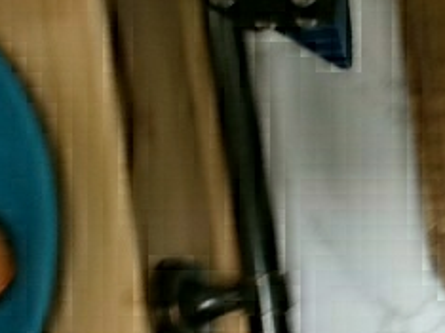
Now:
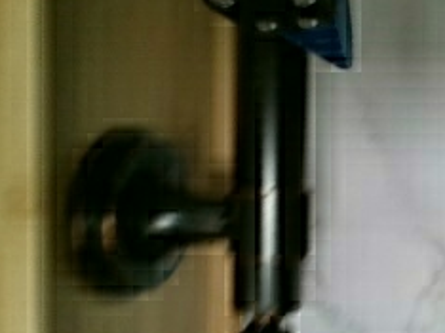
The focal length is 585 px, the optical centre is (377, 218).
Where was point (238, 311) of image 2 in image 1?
out of view
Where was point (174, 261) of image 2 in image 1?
[210, 331]
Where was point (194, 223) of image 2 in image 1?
[221, 302]
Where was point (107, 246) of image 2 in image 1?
[173, 321]
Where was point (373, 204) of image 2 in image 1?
[334, 283]
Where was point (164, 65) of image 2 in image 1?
[191, 217]
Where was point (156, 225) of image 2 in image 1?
[200, 306]
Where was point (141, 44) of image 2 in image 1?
[178, 208]
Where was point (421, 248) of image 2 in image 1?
[369, 306]
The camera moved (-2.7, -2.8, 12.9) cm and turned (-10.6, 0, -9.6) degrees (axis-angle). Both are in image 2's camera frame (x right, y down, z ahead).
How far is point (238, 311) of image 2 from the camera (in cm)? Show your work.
Same point in image 1: out of view, so can't triangulate
Depth ~ 17.3 cm
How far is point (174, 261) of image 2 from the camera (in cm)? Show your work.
Same point in image 1: (210, 331)
Lens distortion: small
With the camera's turn undone = (210, 331) rotated by (10.6, 0, 9.6) degrees = (205, 193)
Parallax in y = 193 - 261 = -68 px
Pixels from centre = 193 - 218 = -25 px
Depth = (focal length * move down - pixels from centre * move ahead) / parallax = (585 * (-2.8) - (-25) * 12.9) / (-68) = (-1638 - (-322.5)) / (-68) = -1315.5 / (-68) = 19.3 cm
